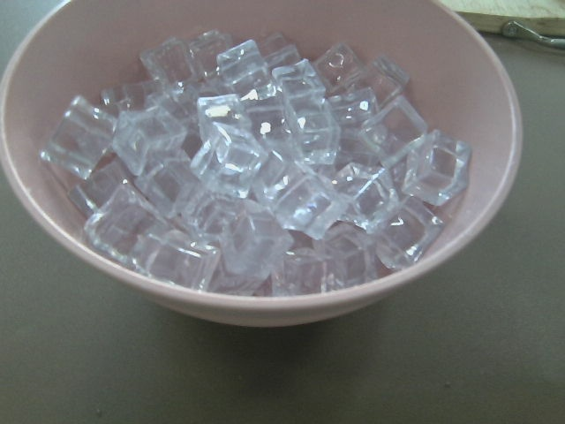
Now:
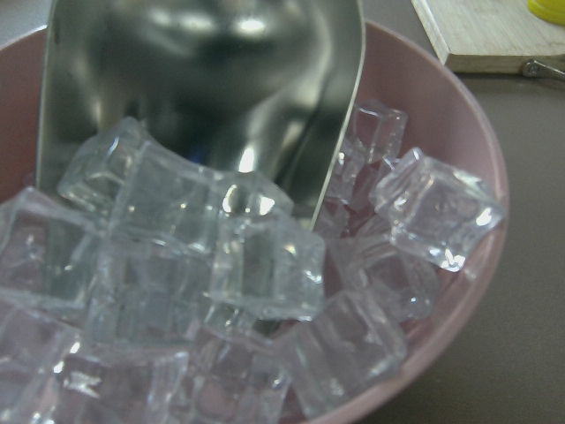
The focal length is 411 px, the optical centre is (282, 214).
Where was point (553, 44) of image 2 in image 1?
[534, 8]
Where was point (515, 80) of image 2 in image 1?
[495, 39]
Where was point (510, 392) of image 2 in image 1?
hidden
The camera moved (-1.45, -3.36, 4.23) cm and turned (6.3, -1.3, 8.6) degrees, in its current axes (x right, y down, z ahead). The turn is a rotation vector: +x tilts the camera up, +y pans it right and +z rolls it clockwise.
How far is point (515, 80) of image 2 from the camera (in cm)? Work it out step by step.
Same point in image 1: (495, 39)
Lens distortion: small
With the camera's turn undone = (495, 39) rotated by (-6.3, 1.3, -8.6) degrees = (473, 59)
Parallax in x = 473 − 515 = -42 px
Pixels from centre = 473 − 282 = 191 px
Depth = (focal length × move right − pixels from centre × move ahead) / parallax = (411 × (-1.45) − 191 × 4.23) / (-42) = (-595.95 − 807.93) / (-42) = -1403.88 / (-42) = 33.4 cm
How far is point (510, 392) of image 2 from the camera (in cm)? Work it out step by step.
Same point in image 1: hidden, so can't triangulate
Estimated depth ≈ 18.1 cm
